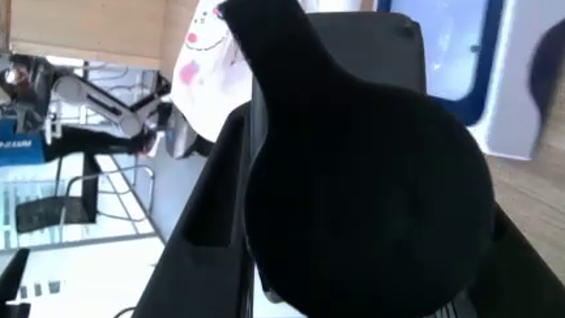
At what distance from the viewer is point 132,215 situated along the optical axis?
11.044ft

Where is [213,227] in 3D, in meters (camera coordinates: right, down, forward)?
(-0.014, 0.014, 0.088)

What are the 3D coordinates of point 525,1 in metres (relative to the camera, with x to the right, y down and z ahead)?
(0.111, -0.072, 0.187)

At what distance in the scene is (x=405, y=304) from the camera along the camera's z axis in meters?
0.063

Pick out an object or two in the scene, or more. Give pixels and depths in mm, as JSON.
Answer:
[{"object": "scanner", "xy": [459, 22], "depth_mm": 204}]

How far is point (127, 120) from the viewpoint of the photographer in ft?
6.857

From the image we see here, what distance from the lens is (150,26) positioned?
77.6 cm

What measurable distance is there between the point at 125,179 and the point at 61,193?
538 millimetres

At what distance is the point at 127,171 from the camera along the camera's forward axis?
147.29 inches

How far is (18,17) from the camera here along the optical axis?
67.4 cm

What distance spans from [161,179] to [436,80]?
9.853 feet

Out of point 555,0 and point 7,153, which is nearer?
point 555,0

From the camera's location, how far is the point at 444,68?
21.5 centimetres

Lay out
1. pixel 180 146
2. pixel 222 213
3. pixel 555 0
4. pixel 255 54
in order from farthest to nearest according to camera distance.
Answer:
pixel 180 146 → pixel 555 0 → pixel 222 213 → pixel 255 54

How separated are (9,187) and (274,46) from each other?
13.687 ft

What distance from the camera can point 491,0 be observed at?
0.189 m

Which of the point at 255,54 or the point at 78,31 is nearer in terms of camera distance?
the point at 255,54

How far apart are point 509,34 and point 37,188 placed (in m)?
4.026
